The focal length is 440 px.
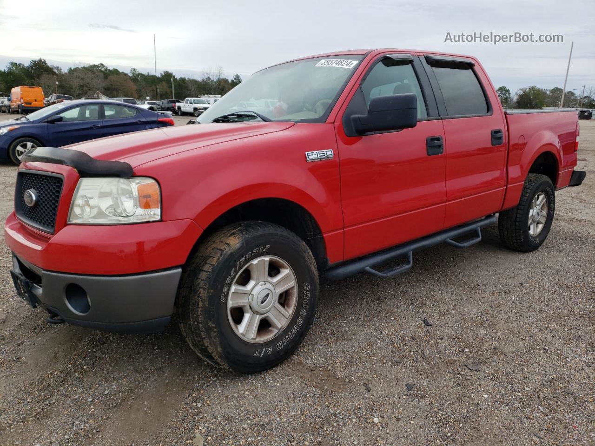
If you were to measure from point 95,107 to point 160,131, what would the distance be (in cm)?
806

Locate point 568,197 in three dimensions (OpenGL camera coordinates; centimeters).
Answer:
(464, 43, -749)

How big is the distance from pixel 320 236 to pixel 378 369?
2.78ft

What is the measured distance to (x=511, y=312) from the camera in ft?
10.7

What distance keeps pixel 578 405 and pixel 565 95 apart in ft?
263

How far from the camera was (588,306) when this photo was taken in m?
3.34

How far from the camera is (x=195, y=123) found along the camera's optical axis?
3.32 metres

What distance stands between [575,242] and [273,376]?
4.11m

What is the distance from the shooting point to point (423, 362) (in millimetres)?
2613

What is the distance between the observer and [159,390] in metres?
2.35

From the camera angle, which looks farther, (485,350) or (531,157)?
(531,157)

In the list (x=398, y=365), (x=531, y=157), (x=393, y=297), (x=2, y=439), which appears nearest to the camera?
(x=2, y=439)

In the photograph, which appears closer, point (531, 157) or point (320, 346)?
point (320, 346)

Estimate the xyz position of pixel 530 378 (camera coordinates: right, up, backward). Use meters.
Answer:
(1.30, -0.87, -2.45)

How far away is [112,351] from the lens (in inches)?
106

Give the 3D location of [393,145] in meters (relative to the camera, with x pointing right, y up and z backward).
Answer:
(0.64, 0.52, -2.92)

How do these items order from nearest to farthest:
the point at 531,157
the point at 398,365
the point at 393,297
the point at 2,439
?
the point at 2,439
the point at 398,365
the point at 393,297
the point at 531,157

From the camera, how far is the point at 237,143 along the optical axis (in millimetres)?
2346

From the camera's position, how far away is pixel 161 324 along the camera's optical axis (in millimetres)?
2121

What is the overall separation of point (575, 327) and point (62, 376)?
3.30 meters

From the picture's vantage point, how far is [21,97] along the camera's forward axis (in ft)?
107

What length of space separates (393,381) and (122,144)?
6.51 ft
